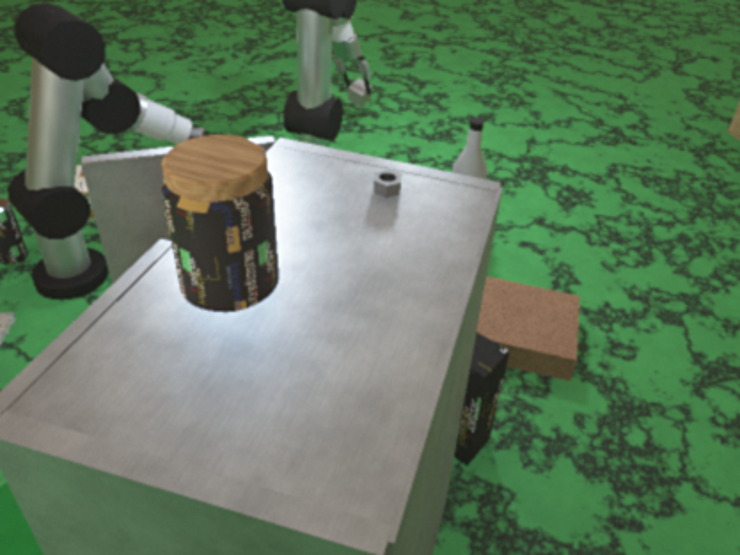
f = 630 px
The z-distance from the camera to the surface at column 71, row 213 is 1185 mm.
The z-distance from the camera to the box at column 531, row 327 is 1166 mm.
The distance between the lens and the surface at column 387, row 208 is 575 mm.
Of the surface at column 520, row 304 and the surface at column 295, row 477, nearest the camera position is the surface at column 295, row 477.
